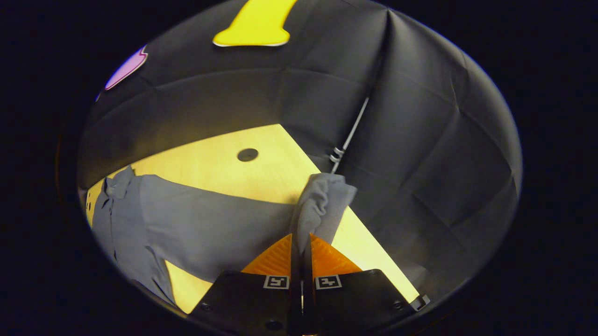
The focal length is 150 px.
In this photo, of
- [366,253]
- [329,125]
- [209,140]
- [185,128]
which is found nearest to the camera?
[366,253]

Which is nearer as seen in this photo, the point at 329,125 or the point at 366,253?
the point at 366,253

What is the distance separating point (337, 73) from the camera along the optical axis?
394 millimetres

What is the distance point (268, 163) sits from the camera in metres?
0.351

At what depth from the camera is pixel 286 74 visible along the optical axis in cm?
34.0

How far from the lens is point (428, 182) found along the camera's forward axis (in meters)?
0.359

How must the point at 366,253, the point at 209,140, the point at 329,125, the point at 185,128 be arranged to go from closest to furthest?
the point at 366,253 < the point at 185,128 < the point at 209,140 < the point at 329,125

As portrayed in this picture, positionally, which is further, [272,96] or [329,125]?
[329,125]

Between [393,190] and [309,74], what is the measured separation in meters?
0.513

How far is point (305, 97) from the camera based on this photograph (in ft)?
1.460

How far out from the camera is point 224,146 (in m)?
0.386

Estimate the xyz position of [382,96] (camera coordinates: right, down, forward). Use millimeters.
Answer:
(257, -267, 360)

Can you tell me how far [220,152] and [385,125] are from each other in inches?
20.17

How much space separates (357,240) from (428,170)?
374mm

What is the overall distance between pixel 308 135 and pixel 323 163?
153 millimetres

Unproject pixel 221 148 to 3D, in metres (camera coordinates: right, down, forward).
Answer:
(-0.222, -0.075, 0.379)

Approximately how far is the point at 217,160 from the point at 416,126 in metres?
0.604

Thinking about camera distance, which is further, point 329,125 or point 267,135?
point 329,125

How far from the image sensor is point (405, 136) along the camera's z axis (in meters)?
0.383

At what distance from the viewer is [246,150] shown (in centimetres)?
38.3

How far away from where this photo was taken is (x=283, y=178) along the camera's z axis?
31.9 cm

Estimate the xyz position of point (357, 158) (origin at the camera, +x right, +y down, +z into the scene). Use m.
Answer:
(0.212, -0.054, 0.520)

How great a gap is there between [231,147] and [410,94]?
1.869ft
